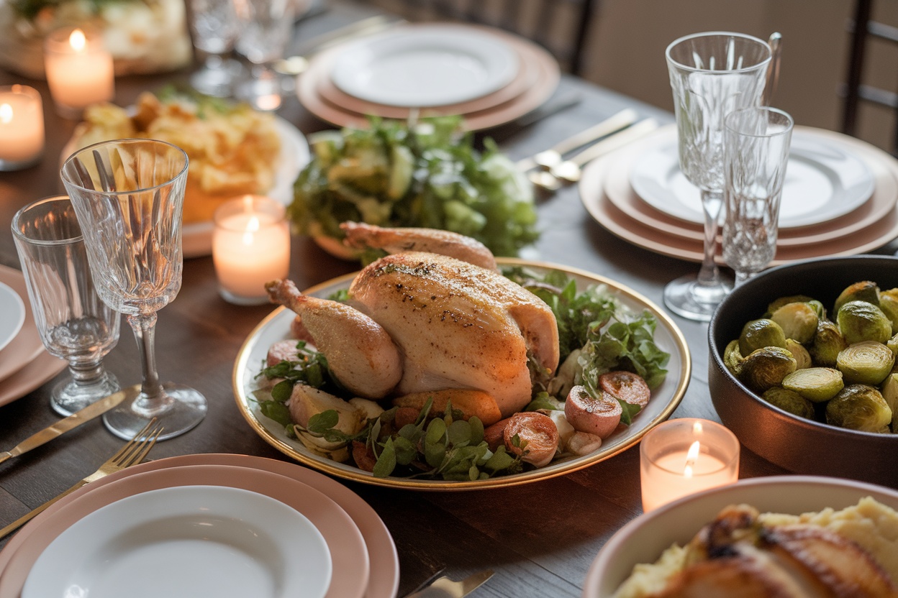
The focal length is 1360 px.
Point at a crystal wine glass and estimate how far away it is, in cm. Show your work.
Location: (137, 260)
Edge pixels: (119, 141), (162, 438)
Span in pixels = √((162 - 119)² + (438 - 141)²) = 300 px
Real span ≈ 19.5 cm
Depth = focal length · real span / span in pixels = 1360 · 19.5 / 300 = 88.4 cm
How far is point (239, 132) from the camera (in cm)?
120.1
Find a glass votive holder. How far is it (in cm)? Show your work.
Location: (250, 247)
Edge pixels: (242, 304), (256, 195)
Span in pixels = √((256 - 242)² + (304 - 195)²) = 110 px
Real span ≈ 8.5 cm
Depth = focal length · real span / span in pixels = 1360 · 8.5 / 110 = 105.1 cm
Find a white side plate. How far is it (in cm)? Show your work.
Location: (804, 185)
Edge pixels: (631, 181), (872, 181)
Span in pixels = 872 - 631 = 241 px
Real span ≈ 20.1 cm
Depth = focal length · real span / span in pixels = 1360 · 20.1 / 241 = 113.4 cm
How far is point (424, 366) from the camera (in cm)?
87.4
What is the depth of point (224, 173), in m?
1.17
